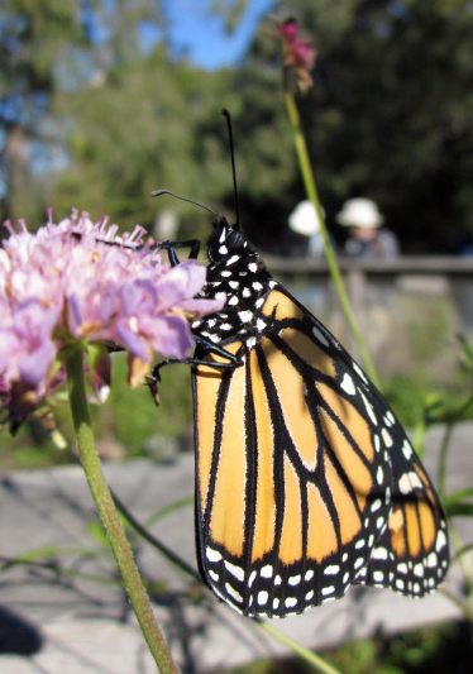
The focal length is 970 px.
If I drew a straight line from the green flower stem at x=325, y=235 to the monarch butterfly at x=299, y=457, how long would it be? Reply in plain English. It comes to 3.1 centimetres.
Please tell me the depth of the green flower stem at x=325, y=235 as seen from the camera. Reply in plain English. Depth: 13.3 centimetres.
Guess how far the monarch butterfly at x=299, y=457 is from the lens. Reply in plain English. Around 12.6 centimetres.
